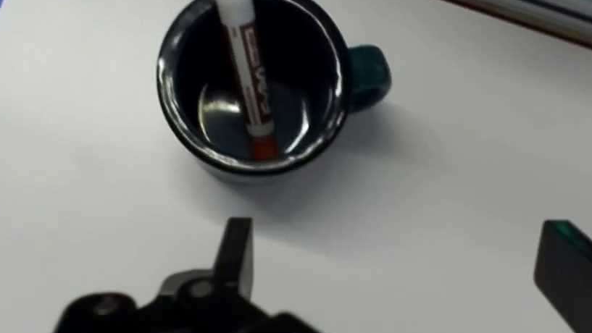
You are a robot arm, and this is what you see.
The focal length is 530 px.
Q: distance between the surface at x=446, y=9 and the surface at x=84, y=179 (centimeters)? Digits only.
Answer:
28.4
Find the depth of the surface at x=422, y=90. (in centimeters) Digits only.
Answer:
38.6
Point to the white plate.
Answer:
not found
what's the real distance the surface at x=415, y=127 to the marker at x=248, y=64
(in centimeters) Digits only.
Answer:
14.7
